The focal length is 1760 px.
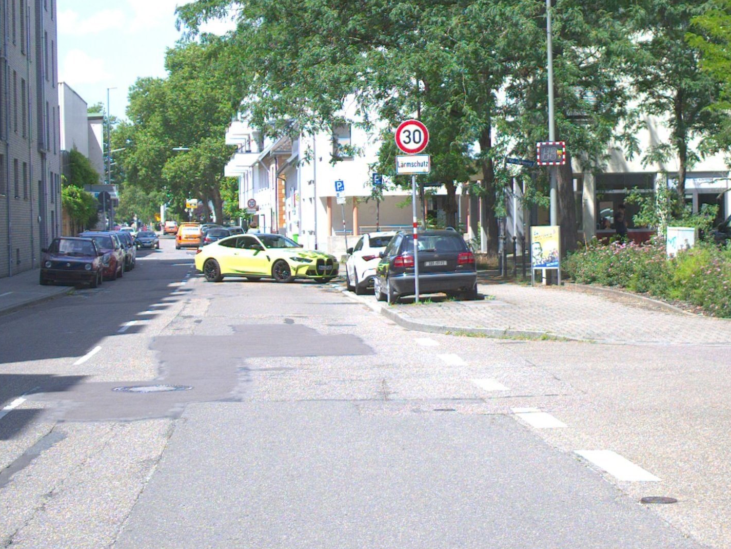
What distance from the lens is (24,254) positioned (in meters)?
55.1

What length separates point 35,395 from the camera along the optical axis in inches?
647

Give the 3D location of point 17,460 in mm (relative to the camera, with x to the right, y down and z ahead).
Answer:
(-2375, 1257, 11995)

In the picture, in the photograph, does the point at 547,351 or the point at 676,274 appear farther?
the point at 676,274

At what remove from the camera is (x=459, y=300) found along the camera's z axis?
103 ft

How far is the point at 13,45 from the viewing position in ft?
174

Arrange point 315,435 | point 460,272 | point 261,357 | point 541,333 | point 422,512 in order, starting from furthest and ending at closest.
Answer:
point 460,272, point 541,333, point 261,357, point 315,435, point 422,512

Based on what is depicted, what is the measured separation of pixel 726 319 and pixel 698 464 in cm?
1439

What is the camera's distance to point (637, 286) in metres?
33.3

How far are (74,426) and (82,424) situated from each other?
0.37 feet

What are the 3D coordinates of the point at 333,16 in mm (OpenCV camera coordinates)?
(-807, -6357, 43624)

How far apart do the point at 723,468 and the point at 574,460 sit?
0.96 meters

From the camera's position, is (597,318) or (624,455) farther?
(597,318)

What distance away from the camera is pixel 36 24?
5963 centimetres

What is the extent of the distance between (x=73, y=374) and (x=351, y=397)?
4.34m

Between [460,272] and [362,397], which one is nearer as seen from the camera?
[362,397]

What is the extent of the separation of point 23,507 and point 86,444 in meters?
2.94

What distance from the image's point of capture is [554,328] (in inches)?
944

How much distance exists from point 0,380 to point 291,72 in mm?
29771

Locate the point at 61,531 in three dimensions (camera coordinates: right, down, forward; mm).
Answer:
(-1544, 1295, 8947)

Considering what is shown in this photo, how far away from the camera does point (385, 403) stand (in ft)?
50.6

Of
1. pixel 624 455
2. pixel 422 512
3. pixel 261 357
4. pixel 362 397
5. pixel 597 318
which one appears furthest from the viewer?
pixel 597 318

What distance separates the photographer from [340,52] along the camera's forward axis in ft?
137
